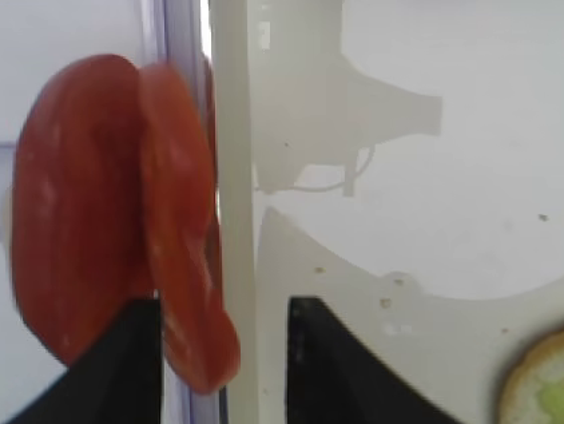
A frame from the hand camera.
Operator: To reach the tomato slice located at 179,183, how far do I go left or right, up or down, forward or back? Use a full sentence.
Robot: Relative to the gripper's fingertips, the tomato slice located at 179,183 is positioned 1.0 cm left, 1.8 cm up and 3.7 cm forward.
